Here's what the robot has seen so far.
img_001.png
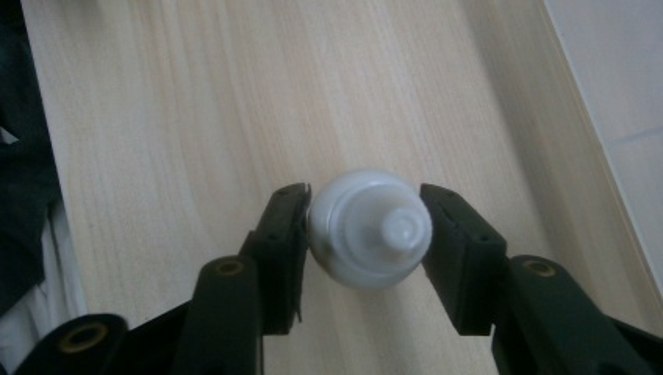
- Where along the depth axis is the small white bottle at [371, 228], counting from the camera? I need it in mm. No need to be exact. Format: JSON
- {"value_mm": 78}
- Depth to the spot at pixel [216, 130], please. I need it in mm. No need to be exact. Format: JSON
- {"value_mm": 135}
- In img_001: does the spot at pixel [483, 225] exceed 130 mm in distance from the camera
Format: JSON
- {"value": false}
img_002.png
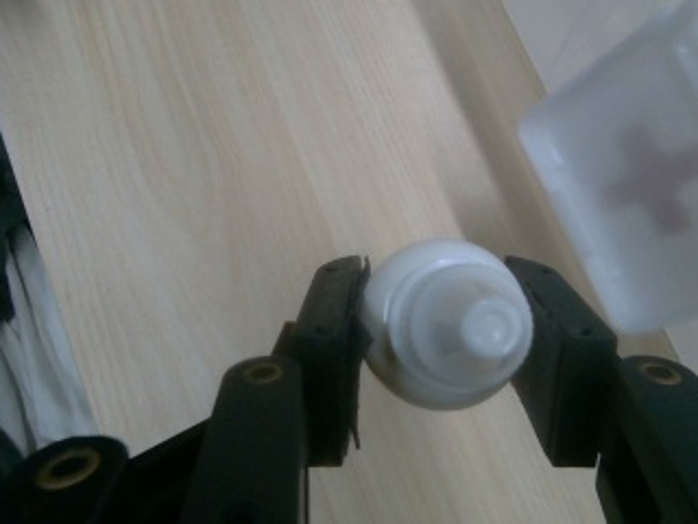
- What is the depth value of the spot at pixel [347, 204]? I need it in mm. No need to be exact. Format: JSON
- {"value_mm": 189}
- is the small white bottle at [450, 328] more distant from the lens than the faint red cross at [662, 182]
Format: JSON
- {"value": false}
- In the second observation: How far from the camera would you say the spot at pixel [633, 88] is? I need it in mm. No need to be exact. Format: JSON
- {"value_mm": 113}
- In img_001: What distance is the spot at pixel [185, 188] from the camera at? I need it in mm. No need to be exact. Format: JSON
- {"value_mm": 133}
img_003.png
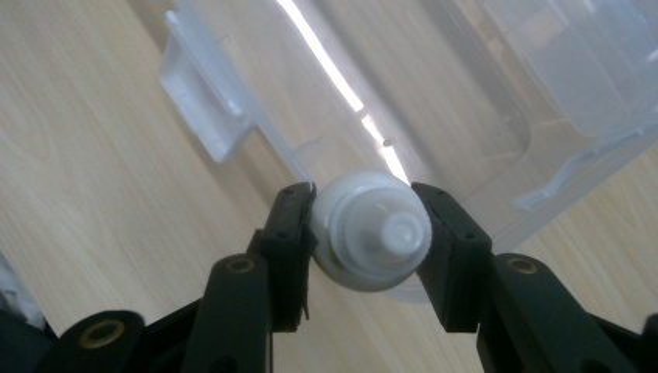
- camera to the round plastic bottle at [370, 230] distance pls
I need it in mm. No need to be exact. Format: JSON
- {"value_mm": 78}
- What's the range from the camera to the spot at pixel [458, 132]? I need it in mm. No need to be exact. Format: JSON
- {"value_mm": 269}
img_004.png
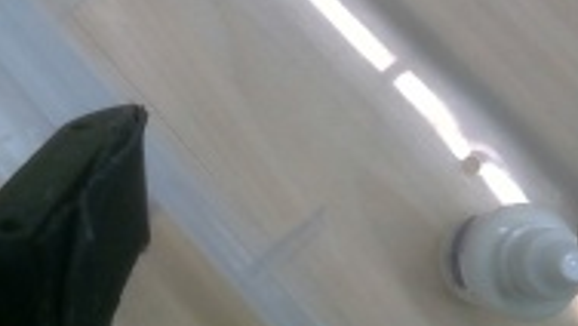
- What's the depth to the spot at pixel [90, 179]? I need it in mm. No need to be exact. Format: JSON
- {"value_mm": 81}
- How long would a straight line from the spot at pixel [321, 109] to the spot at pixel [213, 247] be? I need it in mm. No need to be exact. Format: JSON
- {"value_mm": 61}
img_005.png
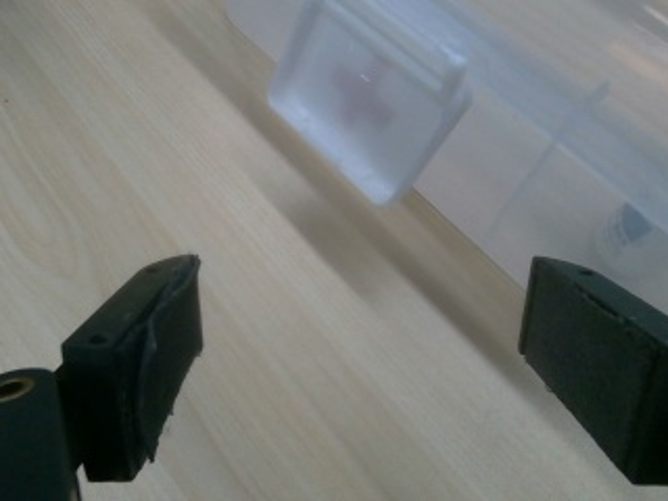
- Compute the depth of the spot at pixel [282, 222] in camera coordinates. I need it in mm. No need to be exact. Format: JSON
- {"value_mm": 217}
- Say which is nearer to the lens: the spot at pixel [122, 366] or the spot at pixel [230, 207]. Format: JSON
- {"value": "spot at pixel [122, 366]"}
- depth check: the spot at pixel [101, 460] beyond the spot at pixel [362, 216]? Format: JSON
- {"value": false}
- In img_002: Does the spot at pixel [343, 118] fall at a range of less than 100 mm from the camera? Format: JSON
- {"value": false}
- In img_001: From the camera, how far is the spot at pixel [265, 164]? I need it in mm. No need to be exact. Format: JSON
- {"value_mm": 134}
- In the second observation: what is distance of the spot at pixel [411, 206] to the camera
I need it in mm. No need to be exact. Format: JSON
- {"value_mm": 186}
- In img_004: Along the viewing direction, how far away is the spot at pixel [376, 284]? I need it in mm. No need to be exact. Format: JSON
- {"value_mm": 230}
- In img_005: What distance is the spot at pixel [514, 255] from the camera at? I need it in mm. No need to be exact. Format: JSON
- {"value_mm": 209}
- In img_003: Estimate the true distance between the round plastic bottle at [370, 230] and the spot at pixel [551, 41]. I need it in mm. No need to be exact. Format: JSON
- {"value_mm": 294}
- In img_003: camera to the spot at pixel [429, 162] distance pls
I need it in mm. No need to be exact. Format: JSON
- {"value_mm": 267}
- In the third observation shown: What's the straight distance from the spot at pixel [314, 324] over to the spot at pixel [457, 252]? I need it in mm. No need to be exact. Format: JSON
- {"value_mm": 208}
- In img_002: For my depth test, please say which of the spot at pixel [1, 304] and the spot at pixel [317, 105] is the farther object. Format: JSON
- {"value": "spot at pixel [1, 304]"}
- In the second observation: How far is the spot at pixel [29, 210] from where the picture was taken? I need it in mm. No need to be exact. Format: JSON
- {"value_mm": 200}
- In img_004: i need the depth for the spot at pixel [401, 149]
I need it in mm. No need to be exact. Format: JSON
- {"value_mm": 234}
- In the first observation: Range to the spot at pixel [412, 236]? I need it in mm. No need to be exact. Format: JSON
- {"value_mm": 74}
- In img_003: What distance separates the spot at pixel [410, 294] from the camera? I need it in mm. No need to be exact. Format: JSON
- {"value_mm": 262}
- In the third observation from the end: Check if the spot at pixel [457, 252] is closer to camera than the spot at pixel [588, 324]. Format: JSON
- {"value": false}
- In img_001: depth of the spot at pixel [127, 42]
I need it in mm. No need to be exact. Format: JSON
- {"value_mm": 138}
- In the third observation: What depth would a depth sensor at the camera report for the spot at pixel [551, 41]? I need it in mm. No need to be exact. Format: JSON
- {"value_mm": 276}
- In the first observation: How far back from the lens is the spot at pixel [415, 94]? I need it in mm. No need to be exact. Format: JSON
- {"value_mm": 139}
